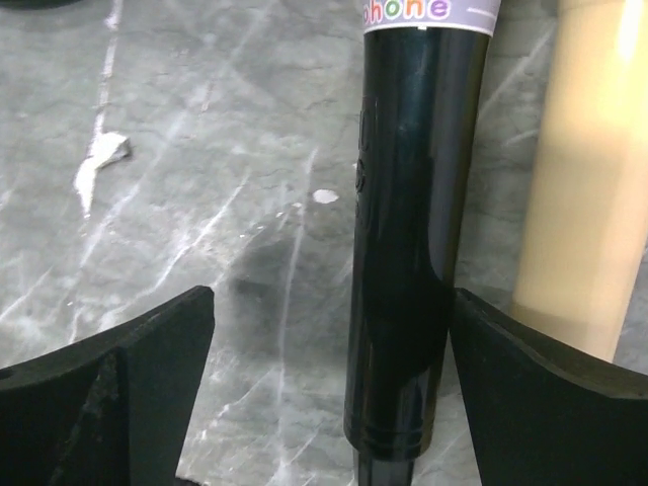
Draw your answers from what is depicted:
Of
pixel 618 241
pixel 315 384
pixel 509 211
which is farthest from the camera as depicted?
pixel 315 384

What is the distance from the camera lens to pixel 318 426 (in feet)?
0.578

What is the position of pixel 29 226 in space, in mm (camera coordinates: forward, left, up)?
(171, 111, 6)

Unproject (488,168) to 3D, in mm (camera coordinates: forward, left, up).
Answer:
(147, -56, 25)

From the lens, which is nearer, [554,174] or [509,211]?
[554,174]

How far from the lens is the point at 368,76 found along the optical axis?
0.114 meters

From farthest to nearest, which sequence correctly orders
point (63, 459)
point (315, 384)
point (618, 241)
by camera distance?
point (315, 384) > point (618, 241) > point (63, 459)

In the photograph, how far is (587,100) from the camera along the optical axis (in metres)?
0.110

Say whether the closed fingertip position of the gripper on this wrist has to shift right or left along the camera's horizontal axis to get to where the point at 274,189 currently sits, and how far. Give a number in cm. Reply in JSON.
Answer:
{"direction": "left", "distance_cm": 1.9}

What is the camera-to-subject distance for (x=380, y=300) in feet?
0.409

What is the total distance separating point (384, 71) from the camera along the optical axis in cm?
10.8

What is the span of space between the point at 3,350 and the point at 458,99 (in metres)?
0.198

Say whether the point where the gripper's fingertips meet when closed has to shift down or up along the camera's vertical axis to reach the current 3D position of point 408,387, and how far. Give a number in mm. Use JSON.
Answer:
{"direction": "down", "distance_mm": 25}

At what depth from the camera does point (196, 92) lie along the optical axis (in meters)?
0.152

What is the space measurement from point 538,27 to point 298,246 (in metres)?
0.107

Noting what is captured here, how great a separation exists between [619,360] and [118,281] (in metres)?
0.191

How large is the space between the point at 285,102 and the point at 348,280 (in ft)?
0.218

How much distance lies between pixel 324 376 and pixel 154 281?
7.4cm

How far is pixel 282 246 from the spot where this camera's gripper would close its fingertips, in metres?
0.026

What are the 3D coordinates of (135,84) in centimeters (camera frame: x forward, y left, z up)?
(15.4, 6.5, 5.5)

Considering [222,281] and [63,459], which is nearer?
[63,459]

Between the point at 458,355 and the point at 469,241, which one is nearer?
the point at 458,355

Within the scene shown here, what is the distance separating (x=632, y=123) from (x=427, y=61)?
0.056 m

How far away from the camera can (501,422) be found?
0.096 meters

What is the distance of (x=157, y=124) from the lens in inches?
6.16

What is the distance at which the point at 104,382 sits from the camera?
0.086 m

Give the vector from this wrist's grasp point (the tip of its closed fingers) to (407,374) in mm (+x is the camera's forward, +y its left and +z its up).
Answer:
(-20, -23, -21)
